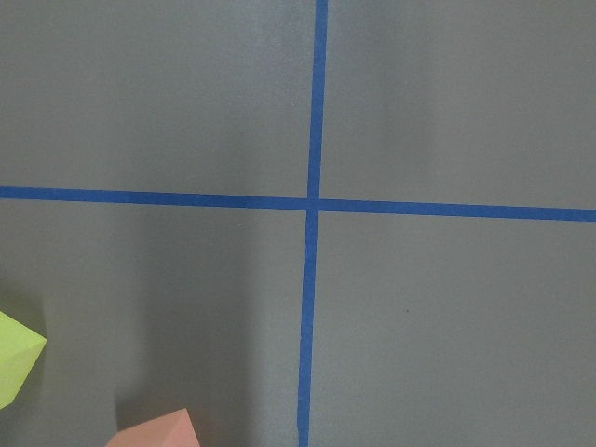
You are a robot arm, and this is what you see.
[INFO] the spot at pixel (414, 376) depth (from camera): 355 mm
[INFO] the spot at pixel (217, 186) to the spot at pixel (414, 376) dist: 226 mm
[INFO] distance from camera to the spot at pixel (140, 44): 350 mm
[INFO] d(the spot at pixel (86, 292), the spot at pixel (497, 415)): 354 mm
[INFO] the spot at pixel (86, 292) observed depth: 352 mm
[INFO] the spot at pixel (140, 44) → the spot at pixel (134, 24) length: 17 mm
[INFO] sensor-to-spot at pixel (134, 24) distance: 350 mm
[INFO] the spot at pixel (155, 387) z-depth: 353 mm
